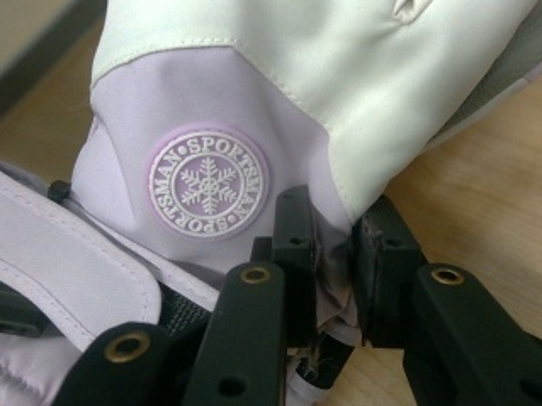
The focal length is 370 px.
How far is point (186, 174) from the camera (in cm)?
8.8
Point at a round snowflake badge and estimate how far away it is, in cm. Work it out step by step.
Location: (208, 184)
Endpoints: (150, 183), (264, 183)
Span in pixels = 264 - 150 = 114 px
Real span ≈ 2.7 cm
Depth = focal length · real span / span in pixels = 370 · 2.7 / 114 = 8.8 cm
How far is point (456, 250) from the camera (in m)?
0.158
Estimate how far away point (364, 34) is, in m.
0.082
